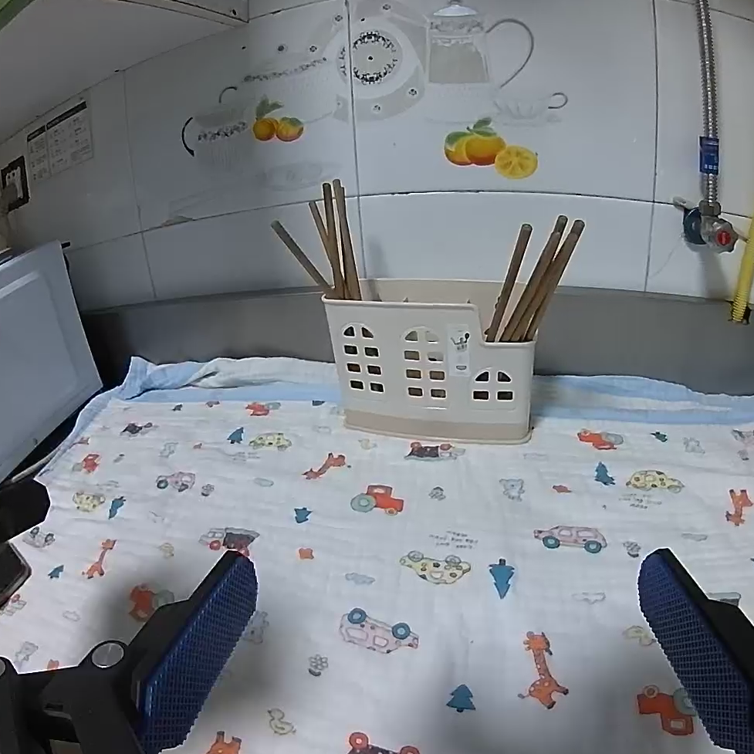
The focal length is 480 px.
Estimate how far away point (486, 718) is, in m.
0.24
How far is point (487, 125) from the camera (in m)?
0.43
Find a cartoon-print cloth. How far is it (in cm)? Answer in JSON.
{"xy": [447, 706], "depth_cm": 24.4}
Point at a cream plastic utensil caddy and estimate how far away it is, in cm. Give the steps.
Pixel: (417, 365)
Opposite edges: (334, 358), (533, 363)
Size in the image = √((533 - 334)² + (363 - 358)²) = 199 px
Actual size ≈ 18.9 cm
Depth = focal length · actual size / size in the image = 480 · 18.9 / 199 = 45.6 cm
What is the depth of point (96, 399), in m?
0.56
